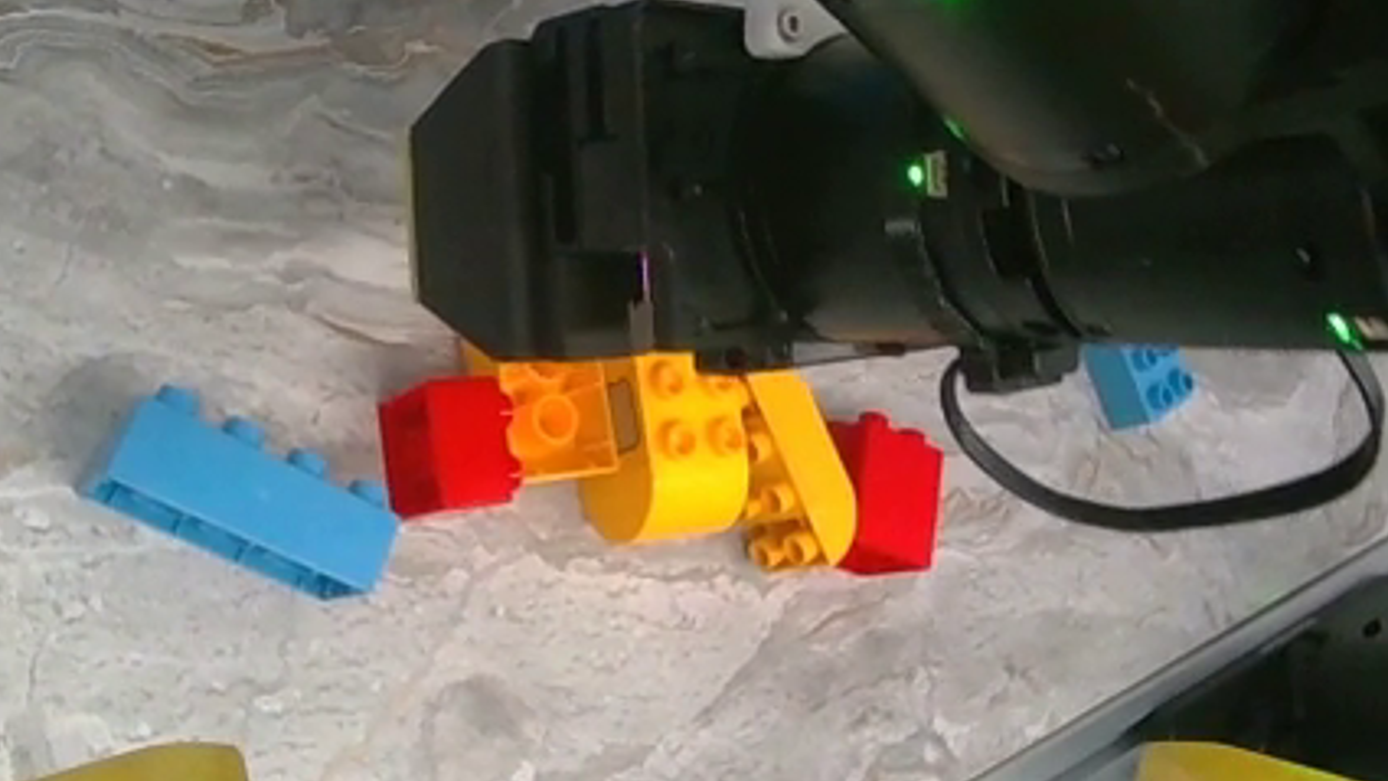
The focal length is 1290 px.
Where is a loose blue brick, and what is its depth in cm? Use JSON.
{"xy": [233, 495], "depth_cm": 27.6}
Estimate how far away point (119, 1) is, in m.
0.316
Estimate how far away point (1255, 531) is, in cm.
54.0
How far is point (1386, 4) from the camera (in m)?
0.131
